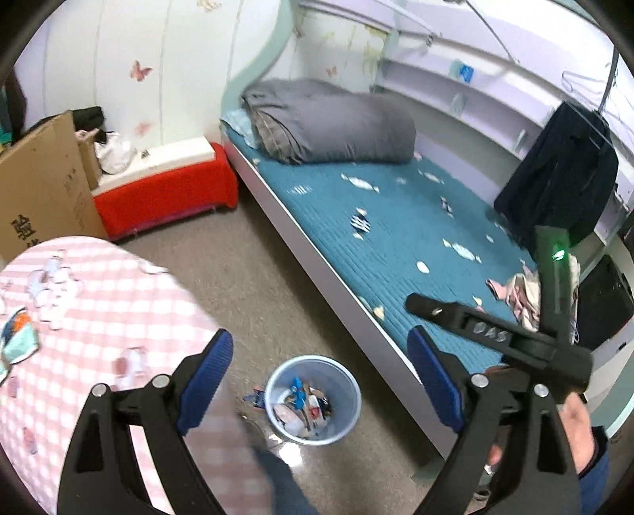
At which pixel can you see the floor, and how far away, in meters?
(246,277), 1.084 meters

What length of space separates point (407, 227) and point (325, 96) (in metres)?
0.840

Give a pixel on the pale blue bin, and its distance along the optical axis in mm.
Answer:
(312, 398), 714 mm

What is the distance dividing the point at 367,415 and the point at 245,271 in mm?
817

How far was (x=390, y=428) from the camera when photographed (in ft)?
2.405

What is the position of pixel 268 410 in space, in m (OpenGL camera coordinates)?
(-0.122, -0.352, -0.507)

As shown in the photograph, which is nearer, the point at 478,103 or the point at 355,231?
the point at 355,231

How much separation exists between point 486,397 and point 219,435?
159 mm

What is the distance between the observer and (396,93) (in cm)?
142.8

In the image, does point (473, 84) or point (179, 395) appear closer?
point (179, 395)

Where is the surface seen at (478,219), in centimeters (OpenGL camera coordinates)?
(80.2, 23.1, -102.5)

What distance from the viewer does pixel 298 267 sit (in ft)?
3.873

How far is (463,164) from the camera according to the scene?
4.154 feet

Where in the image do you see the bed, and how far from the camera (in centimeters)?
(396,237), 77.6 centimeters

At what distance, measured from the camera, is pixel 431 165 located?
139.3 centimetres

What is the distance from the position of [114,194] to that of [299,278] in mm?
1024

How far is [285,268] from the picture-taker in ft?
3.811

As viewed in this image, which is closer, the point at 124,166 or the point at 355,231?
the point at 355,231

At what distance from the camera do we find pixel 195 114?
1.087 m

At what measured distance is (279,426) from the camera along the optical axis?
483 mm
